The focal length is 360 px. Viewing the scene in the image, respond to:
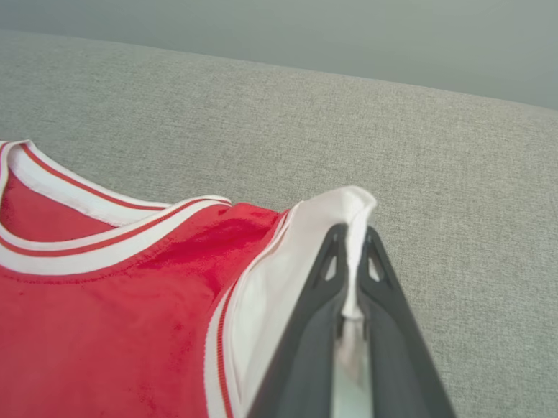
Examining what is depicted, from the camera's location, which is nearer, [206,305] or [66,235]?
[206,305]

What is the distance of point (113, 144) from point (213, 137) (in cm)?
6.6

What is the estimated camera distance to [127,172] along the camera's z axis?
0.808ft

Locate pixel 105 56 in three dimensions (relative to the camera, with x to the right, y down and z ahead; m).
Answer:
(-0.148, -0.132, 0.326)

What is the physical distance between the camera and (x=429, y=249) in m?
0.206

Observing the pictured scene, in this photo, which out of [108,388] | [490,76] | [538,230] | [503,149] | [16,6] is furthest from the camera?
[16,6]

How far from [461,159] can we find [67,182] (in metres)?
0.265

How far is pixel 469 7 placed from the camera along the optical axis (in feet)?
1.209

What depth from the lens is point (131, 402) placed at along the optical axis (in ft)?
0.575

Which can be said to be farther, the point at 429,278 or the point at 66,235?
the point at 66,235

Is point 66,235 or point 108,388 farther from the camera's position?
point 66,235

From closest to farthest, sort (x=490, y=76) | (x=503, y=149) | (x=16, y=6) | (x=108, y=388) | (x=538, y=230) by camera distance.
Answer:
1. (x=108, y=388)
2. (x=538, y=230)
3. (x=503, y=149)
4. (x=490, y=76)
5. (x=16, y=6)

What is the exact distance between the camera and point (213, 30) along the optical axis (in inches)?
20.34

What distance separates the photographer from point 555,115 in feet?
0.915

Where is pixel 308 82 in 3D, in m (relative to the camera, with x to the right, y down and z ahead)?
(0.025, -0.108, 0.301)

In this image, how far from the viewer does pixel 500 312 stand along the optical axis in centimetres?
18.6

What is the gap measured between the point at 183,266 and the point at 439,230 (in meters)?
0.155

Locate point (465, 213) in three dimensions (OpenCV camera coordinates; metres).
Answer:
(0.123, 0.003, 0.218)

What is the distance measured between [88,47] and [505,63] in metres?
0.467

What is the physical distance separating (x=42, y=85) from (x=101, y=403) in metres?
0.245

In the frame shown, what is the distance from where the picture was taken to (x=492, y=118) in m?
0.270

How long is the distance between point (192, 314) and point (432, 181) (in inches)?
6.78

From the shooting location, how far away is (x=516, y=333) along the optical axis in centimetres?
18.0
